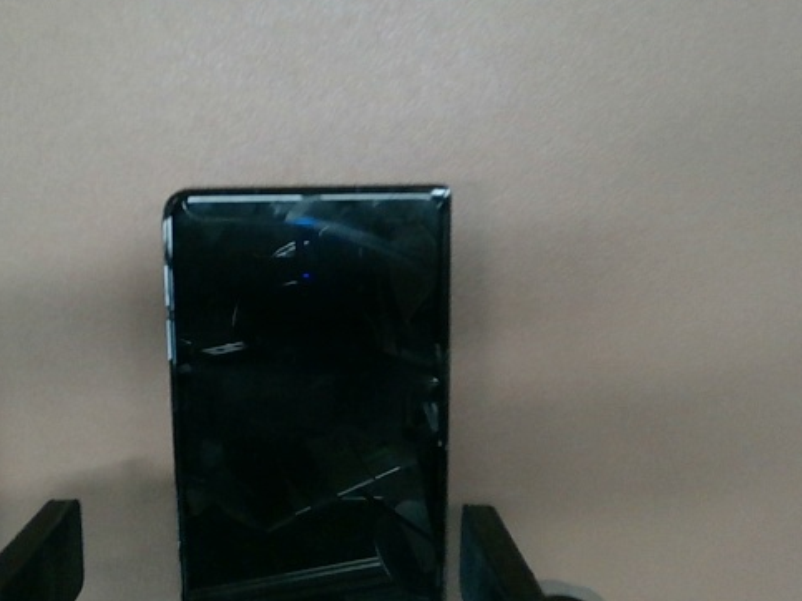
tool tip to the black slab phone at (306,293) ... 6 cm
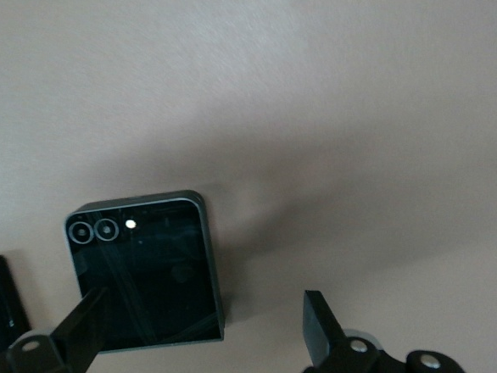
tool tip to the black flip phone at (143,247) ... 4 cm
